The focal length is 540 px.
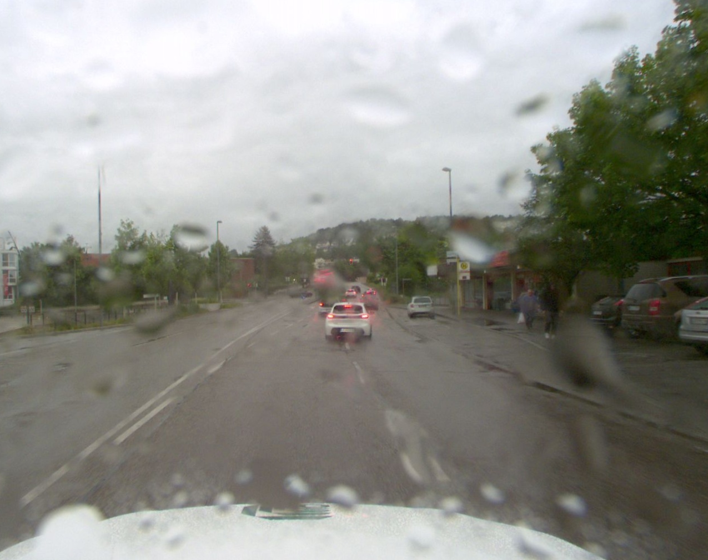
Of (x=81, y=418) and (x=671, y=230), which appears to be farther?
(x=671, y=230)

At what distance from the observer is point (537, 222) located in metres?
31.3

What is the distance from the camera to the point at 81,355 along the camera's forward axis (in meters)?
14.3

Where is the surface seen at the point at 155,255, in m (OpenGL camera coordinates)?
(-14.62, 1.74, -37.61)

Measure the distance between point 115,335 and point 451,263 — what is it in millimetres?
24499

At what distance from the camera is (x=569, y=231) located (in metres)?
28.2

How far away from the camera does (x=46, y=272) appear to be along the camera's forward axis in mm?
72632

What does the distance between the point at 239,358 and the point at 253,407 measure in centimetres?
632

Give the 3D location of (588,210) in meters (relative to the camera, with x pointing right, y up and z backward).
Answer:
(8.79, 2.59, -22.35)

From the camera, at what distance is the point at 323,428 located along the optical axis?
21.1 ft

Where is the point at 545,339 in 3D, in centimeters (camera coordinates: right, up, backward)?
(592, -191, -1822)

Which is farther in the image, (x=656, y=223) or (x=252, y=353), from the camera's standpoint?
(x=656, y=223)

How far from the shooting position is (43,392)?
8.41 metres

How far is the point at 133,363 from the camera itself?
1275 centimetres

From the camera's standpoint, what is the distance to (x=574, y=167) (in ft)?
72.9

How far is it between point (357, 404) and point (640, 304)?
11472 mm

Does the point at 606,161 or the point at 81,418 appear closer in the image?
the point at 81,418

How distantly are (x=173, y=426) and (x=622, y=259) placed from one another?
78.3 feet

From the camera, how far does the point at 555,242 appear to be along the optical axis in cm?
3081

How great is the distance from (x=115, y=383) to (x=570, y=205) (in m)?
19.1

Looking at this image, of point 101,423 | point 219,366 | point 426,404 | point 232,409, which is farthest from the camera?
point 219,366

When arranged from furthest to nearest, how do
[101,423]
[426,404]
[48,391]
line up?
[48,391], [426,404], [101,423]

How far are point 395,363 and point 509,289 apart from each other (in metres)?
30.1
